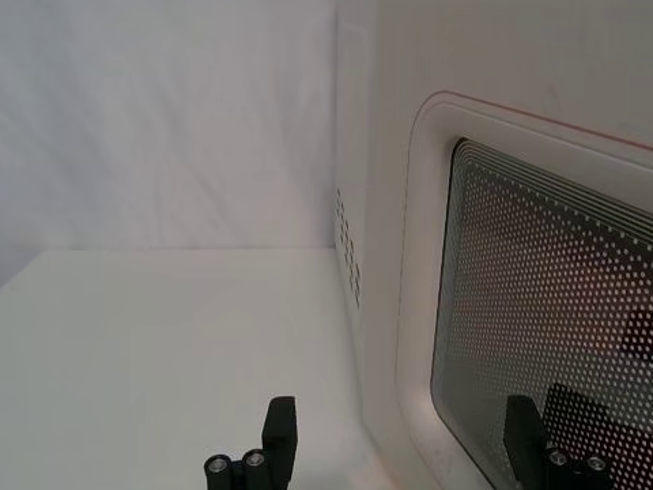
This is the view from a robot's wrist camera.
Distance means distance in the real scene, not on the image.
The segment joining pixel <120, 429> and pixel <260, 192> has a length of 277 millimetres.
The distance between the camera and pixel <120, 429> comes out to 332 millimetres.
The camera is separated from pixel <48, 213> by 544 millimetres.
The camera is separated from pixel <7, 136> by 510 millimetres.
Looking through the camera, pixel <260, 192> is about 549 millimetres away.
